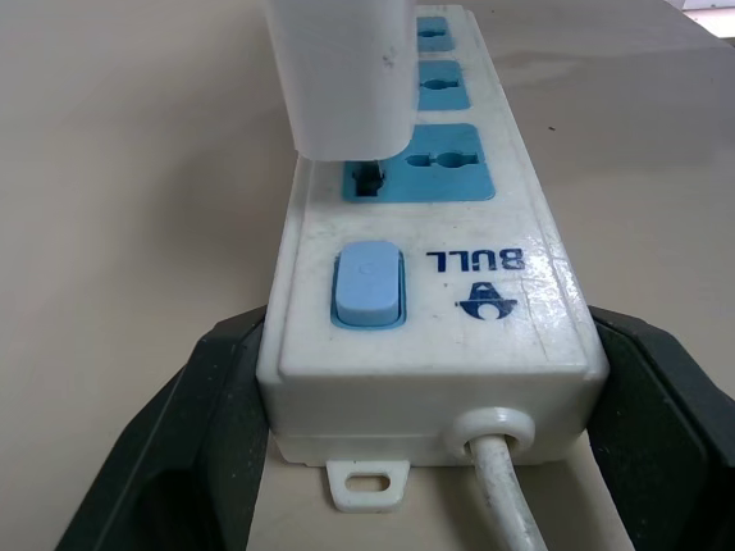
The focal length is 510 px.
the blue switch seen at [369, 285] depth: 86 mm
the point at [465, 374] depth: 78 mm
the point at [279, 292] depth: 91 mm
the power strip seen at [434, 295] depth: 88 mm
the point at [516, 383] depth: 78 mm
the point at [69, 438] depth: 103 mm
